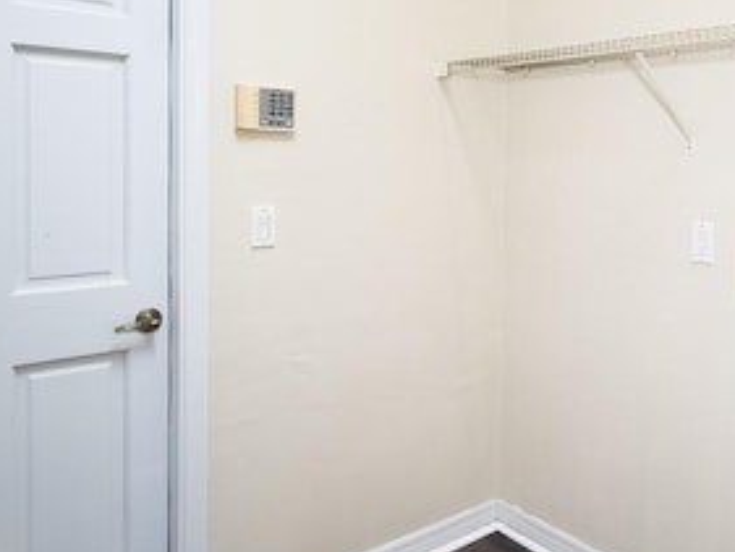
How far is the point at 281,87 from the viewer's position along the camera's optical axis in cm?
224

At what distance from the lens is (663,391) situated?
2.14 meters

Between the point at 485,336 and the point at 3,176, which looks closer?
the point at 3,176

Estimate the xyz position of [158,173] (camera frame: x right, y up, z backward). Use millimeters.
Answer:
(-528, 276, -2155)

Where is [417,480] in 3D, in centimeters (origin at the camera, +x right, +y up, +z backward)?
(20, -71, -265)

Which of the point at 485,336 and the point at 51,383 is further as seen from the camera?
the point at 485,336

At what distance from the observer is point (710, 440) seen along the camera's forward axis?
201 cm

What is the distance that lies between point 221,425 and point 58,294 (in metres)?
0.55

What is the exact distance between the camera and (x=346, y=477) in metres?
2.50

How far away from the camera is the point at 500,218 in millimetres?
2732

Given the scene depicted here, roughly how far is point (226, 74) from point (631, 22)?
47.3 inches

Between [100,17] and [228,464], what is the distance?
4.08 ft

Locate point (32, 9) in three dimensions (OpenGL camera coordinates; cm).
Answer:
(-76, 64, -197)

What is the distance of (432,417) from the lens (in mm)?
2668

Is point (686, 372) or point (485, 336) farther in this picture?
point (485, 336)

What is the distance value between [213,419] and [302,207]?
0.65 m

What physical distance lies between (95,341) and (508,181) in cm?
142

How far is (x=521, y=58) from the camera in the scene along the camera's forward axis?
7.72 ft

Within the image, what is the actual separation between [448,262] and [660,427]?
919mm

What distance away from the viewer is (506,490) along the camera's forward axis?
111 inches

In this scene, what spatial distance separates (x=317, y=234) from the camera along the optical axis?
2.36 metres
